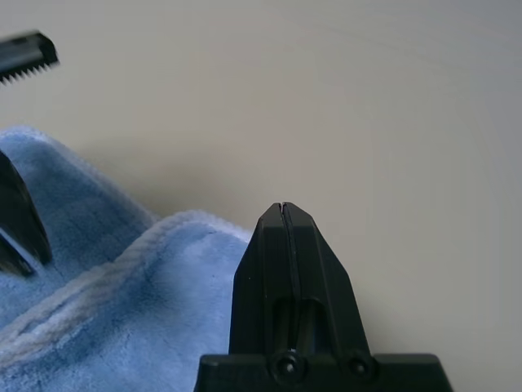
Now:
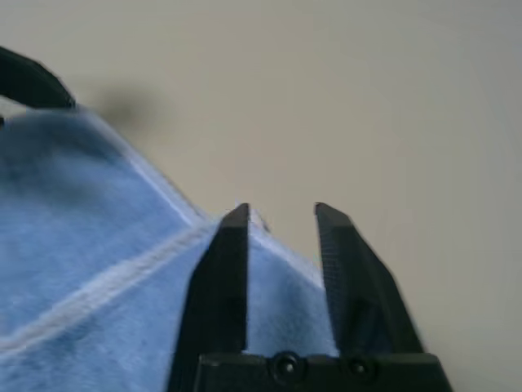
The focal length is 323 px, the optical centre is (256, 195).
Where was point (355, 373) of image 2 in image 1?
on the gripper
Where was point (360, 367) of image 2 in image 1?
on the gripper
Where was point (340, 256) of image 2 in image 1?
on the gripper
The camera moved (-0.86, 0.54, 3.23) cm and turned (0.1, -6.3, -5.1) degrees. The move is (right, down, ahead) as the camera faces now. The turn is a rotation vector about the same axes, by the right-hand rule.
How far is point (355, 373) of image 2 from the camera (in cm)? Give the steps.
Match in image 1: it moves with the camera, so can't triangulate
Depth by eye ≈ 6.2 cm
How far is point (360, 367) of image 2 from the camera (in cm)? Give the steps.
Match in image 1: it moves with the camera, so can't triangulate
Depth by eye ≈ 6.3 cm
